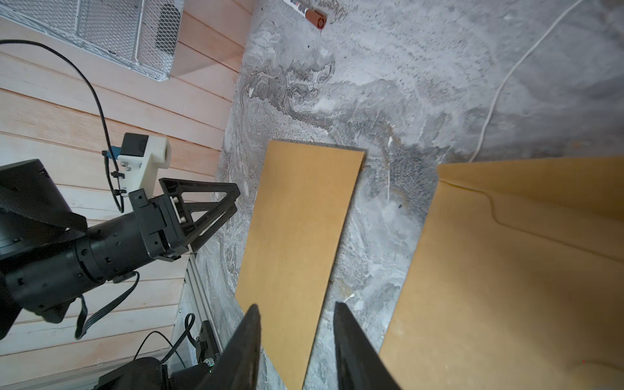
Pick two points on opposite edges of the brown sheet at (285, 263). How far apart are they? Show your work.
Real size ≈ 23.8 cm
Endpoints: (263, 347), (317, 146)
Apparent size = √((317 − 263)² + (347 − 146)²) = 208 px
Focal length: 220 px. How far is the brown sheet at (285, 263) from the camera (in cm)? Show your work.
Distance from the camera = focal length × real size / apparent size = 220 × 23.8 / 208 = 25.2 cm
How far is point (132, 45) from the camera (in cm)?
36.1
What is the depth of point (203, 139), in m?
0.520
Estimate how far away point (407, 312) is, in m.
0.145
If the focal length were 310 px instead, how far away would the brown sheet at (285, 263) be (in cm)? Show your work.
Distance from the camera = focal length × real size / apparent size = 310 × 23.8 / 208 = 35.5 cm
